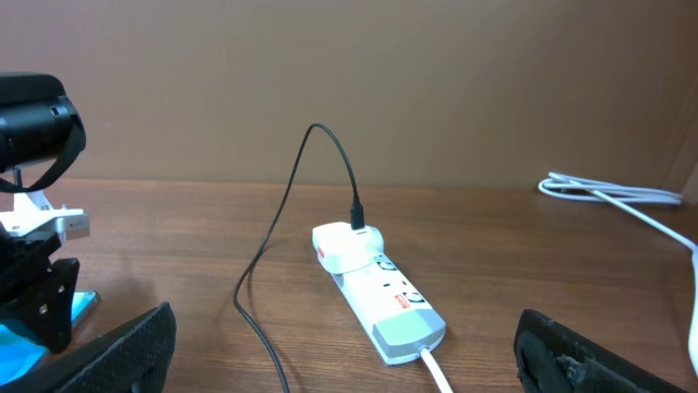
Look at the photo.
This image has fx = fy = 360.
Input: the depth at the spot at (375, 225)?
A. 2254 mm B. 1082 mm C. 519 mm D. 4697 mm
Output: C
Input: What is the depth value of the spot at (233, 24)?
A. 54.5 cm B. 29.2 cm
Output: A
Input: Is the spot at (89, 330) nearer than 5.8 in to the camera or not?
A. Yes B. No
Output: B
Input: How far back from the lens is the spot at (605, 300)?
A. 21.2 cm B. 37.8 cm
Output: B
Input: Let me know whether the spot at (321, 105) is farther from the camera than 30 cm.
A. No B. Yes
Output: B
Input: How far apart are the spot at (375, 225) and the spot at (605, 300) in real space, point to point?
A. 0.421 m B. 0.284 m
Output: B
